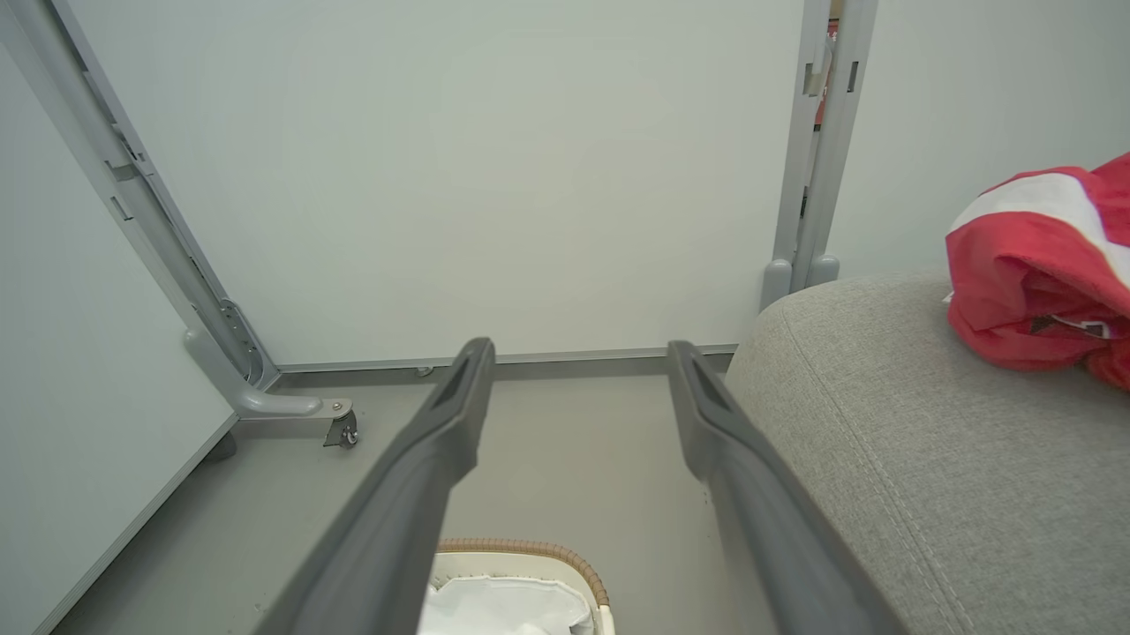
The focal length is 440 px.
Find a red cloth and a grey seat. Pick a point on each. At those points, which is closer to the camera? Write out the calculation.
Red cloth: pixel (1037, 241), depth ≈ 20.5 cm
Grey seat: pixel (959, 457), depth ≈ 22.7 cm
Comparison: 20.5 < 22.7
Answer: red cloth
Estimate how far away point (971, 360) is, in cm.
27.6
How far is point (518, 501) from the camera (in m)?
0.65
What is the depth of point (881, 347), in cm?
31.2
